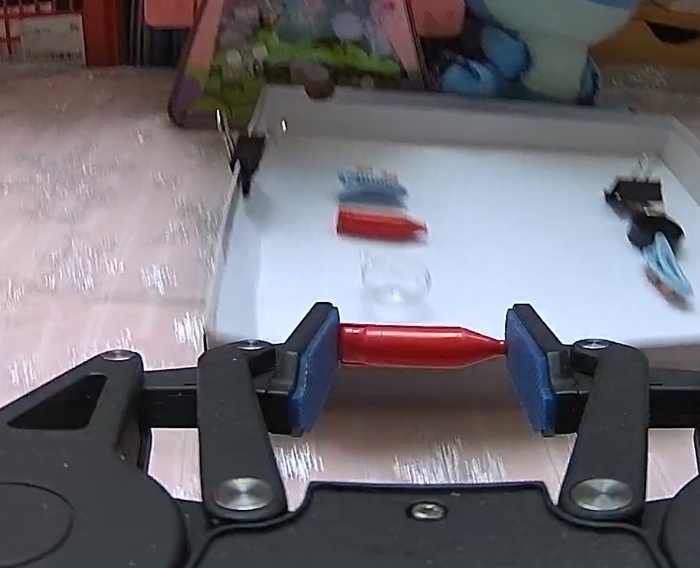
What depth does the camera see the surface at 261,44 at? About 38.0cm from the camera.
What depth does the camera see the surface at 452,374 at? About 22.8cm from the camera.
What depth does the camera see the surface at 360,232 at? About 31.1cm from the camera.
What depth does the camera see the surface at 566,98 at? About 40.8cm from the camera.
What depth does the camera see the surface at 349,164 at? About 36.5cm from the camera.
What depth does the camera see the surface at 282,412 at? About 10.2cm from the camera.
